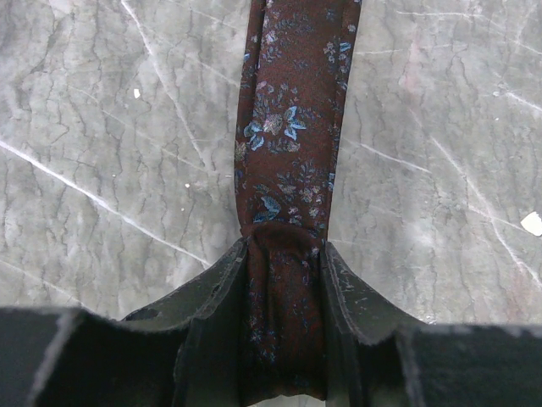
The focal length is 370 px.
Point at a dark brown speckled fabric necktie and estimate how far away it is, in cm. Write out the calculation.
Location: (302, 31)
Opposite edges: (236, 196), (330, 205)
Apparent size = sqrt((330 - 236)^2 + (205 - 196)^2) = 94 px
Actual size ≈ 3.8 cm
Distance from the camera = focal length * actual size / apparent size = 370 * 3.8 / 94 = 15.0 cm
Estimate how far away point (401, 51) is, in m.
0.164
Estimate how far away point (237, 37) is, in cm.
16.5
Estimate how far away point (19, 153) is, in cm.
16.0
